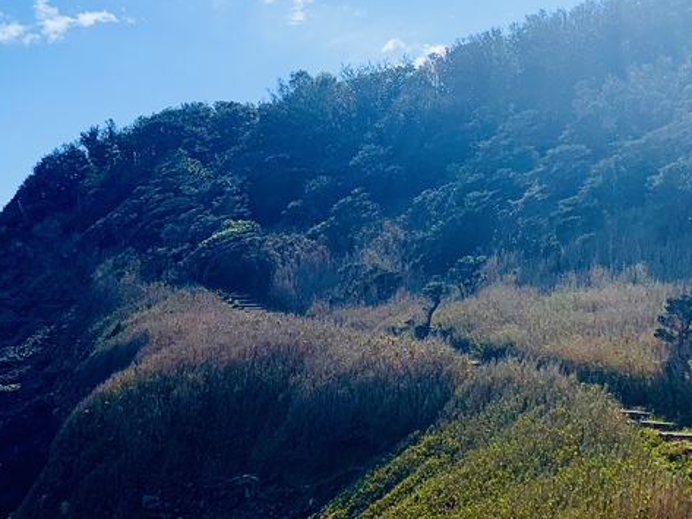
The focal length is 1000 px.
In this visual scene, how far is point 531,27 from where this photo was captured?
6174cm

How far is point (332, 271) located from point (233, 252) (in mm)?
4645

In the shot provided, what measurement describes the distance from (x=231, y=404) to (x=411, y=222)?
23.7m

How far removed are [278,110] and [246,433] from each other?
4005 cm

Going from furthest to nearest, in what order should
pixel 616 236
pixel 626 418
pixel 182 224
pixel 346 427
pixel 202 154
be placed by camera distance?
pixel 202 154 → pixel 182 224 → pixel 616 236 → pixel 346 427 → pixel 626 418

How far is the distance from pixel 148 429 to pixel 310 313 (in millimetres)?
13439

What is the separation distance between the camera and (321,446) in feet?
74.7

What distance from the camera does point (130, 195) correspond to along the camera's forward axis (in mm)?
54801

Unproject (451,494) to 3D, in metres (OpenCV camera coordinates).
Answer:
(1.63, 3.64, 15.59)

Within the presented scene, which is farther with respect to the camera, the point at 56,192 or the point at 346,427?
the point at 56,192

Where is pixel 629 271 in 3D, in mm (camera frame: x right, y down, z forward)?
(9688, 392, 34008)

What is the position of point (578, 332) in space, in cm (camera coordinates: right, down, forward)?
(577, 181, 2476)

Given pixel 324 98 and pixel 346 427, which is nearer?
pixel 346 427

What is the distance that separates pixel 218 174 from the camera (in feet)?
185

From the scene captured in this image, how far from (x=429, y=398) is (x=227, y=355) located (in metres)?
7.23

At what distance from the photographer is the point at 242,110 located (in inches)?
2526

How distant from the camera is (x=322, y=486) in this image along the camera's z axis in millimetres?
21266

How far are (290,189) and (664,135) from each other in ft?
65.1

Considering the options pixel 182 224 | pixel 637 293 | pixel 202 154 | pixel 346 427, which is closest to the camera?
pixel 346 427

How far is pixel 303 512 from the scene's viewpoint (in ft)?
66.6

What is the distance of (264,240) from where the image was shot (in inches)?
1825

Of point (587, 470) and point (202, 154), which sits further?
point (202, 154)

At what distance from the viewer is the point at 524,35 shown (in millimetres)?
61177
